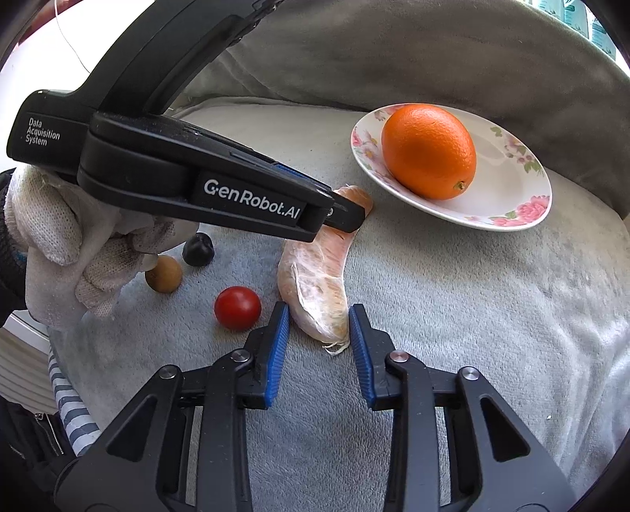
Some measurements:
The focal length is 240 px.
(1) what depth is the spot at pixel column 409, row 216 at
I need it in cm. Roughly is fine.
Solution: Estimated at 16 centimetres.
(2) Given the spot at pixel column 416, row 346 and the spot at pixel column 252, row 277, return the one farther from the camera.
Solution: The spot at pixel column 252, row 277 is more distant.
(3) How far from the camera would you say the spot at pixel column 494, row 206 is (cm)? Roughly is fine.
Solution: 14 centimetres, roughly.
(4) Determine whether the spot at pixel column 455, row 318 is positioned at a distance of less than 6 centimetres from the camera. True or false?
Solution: False
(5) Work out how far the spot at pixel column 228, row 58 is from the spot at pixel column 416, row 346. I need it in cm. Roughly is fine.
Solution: It's about 44 centimetres.
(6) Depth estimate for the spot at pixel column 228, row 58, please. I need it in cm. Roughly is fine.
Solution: It's 28 centimetres away.
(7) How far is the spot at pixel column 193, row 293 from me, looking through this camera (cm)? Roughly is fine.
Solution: The depth is 14 centimetres.
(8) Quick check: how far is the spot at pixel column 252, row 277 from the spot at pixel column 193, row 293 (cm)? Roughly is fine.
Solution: The distance is about 4 centimetres.
